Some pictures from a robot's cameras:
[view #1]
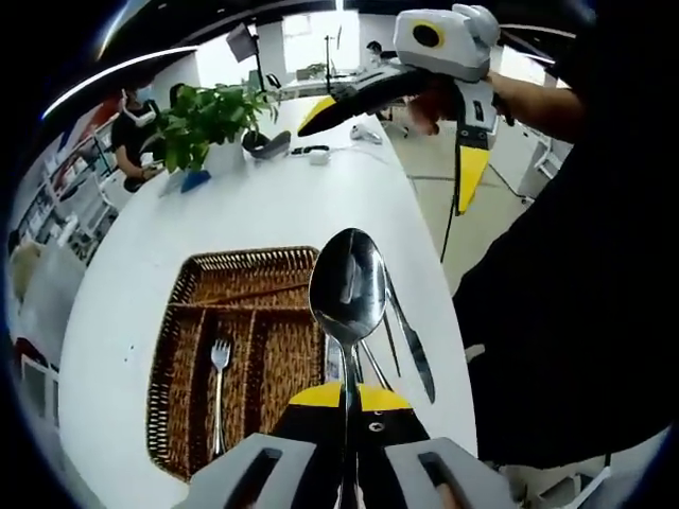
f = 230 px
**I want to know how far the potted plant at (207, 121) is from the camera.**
The depth is 0.365 meters.

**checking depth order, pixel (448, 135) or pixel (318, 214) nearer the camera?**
Pixel (318, 214) sits closer.

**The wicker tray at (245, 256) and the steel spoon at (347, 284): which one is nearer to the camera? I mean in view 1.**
The steel spoon is nearer.

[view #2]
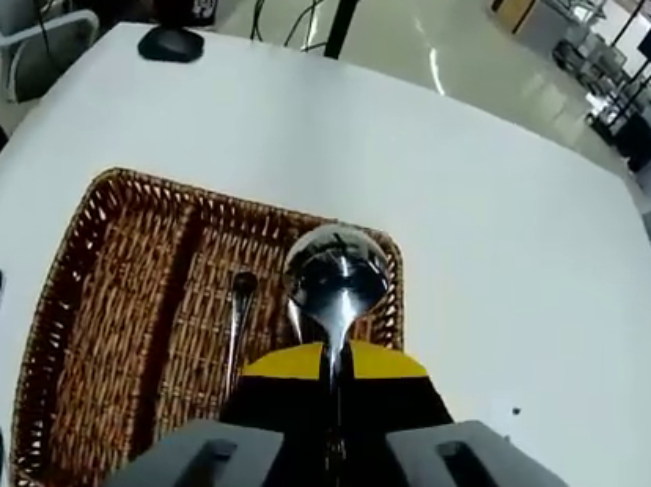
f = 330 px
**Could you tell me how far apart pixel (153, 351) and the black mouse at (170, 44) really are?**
Around 0.381 meters, point to point.

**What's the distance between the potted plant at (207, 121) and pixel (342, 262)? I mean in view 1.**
The distance is about 0.573 meters.

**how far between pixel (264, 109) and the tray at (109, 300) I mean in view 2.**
Around 0.273 meters.

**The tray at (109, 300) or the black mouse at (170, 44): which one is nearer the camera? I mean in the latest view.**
That's the tray.

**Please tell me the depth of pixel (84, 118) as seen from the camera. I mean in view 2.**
The camera is 0.290 meters from pixel (84, 118).

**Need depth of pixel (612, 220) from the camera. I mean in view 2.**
0.484 meters from the camera.

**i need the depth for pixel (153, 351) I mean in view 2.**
About 0.212 meters from the camera.

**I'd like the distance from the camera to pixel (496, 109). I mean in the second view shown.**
Roughly 2.266 meters.

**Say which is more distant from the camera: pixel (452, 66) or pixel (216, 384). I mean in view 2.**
Pixel (452, 66) is deeper.

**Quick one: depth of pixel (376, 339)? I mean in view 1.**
That's 0.294 meters.

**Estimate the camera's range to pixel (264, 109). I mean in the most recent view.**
About 0.365 meters.

